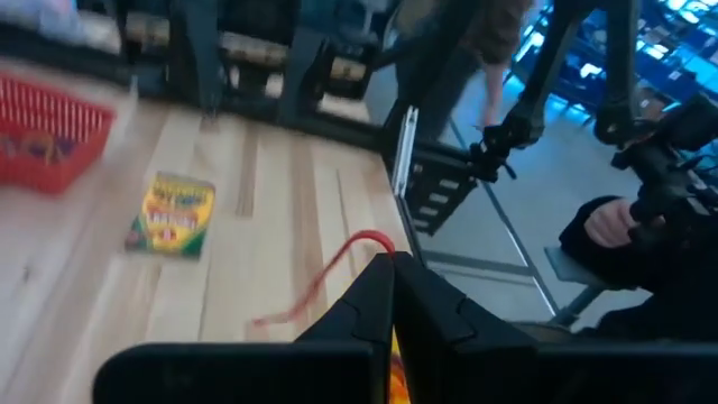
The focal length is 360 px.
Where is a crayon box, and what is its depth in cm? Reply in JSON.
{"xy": [171, 213], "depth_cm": 40.5}
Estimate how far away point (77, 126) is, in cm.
42.3
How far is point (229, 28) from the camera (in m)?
0.263
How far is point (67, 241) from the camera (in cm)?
34.8
